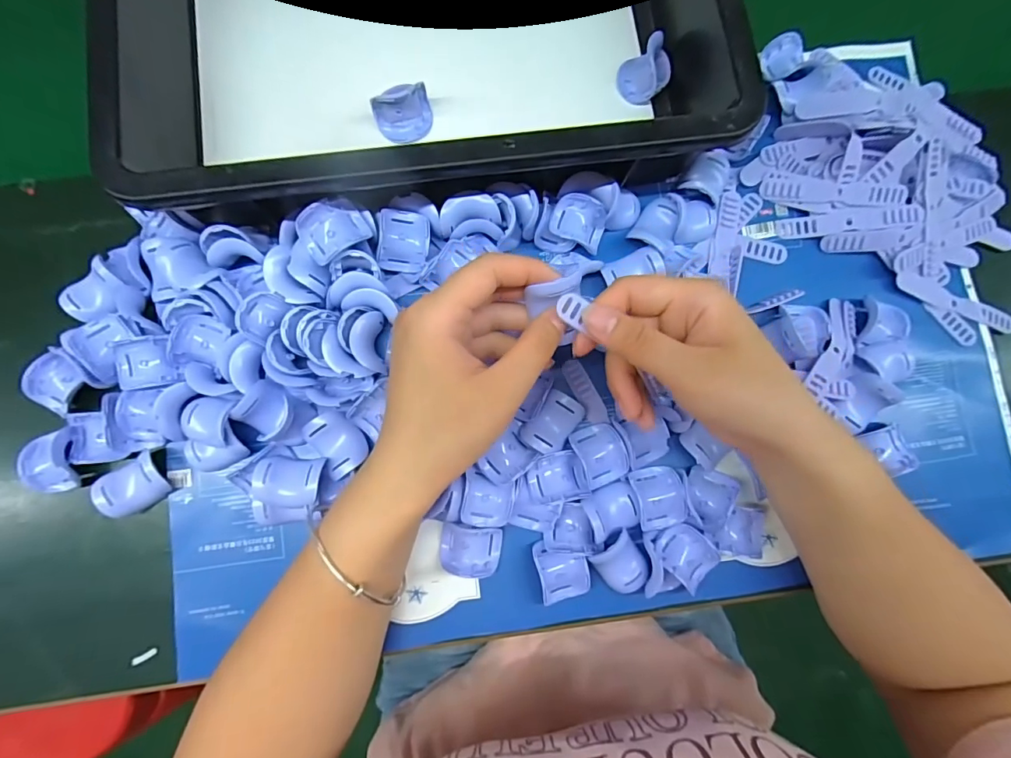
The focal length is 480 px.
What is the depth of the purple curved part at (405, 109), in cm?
31.3
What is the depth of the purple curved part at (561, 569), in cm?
29.3
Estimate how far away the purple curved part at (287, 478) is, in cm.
28.5
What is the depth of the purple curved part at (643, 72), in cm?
32.2
